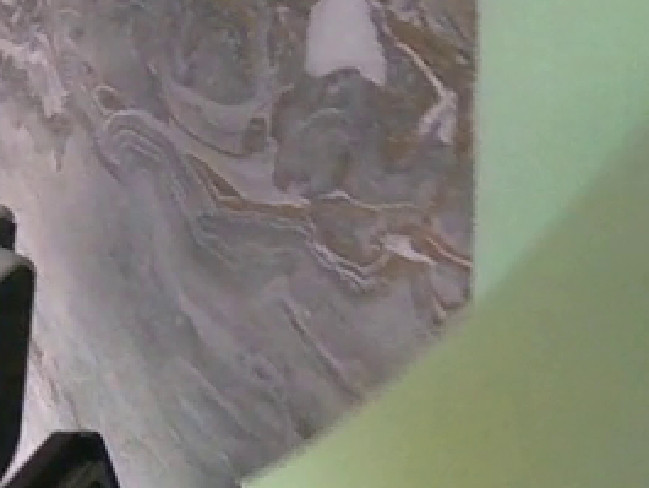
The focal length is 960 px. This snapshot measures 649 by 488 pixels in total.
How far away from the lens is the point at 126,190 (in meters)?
0.236

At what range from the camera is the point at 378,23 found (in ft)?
0.497

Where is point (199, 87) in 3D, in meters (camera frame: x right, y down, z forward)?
(-0.026, -0.032, 0.200)

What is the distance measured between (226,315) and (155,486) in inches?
2.65

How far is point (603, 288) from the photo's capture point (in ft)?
0.380

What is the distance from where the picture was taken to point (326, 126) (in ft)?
0.544

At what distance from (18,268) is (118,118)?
0.361 feet

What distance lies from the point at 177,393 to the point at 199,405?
0.036ft

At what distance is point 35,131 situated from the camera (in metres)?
0.280

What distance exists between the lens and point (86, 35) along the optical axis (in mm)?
243

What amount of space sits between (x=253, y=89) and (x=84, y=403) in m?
0.134

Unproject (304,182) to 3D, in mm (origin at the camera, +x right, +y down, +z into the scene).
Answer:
(-3, -11, 174)

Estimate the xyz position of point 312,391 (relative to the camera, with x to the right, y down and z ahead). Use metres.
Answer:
(-0.002, 0.028, 0.181)

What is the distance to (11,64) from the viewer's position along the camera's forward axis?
29.0 centimetres

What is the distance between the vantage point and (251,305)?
0.195 m

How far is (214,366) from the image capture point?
0.211 metres

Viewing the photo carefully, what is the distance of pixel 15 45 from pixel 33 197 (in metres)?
0.044
